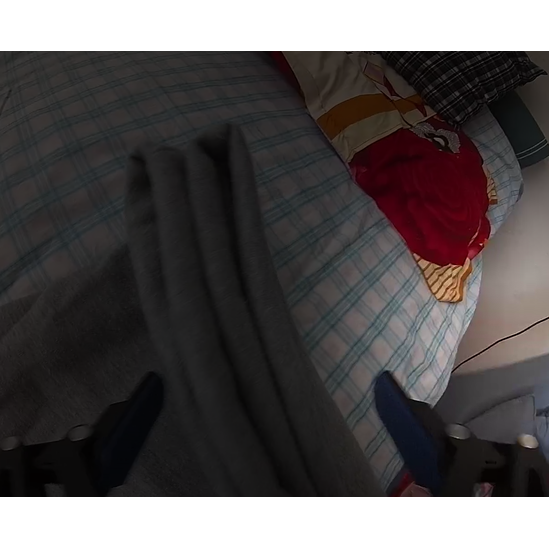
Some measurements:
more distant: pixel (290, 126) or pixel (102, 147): pixel (290, 126)
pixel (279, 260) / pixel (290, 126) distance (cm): 16.9
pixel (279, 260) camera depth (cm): 22.5
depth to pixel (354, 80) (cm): 30.1
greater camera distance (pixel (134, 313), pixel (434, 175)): pixel (434, 175)
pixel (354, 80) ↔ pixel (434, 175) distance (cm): 16.4
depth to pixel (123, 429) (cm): 6.7
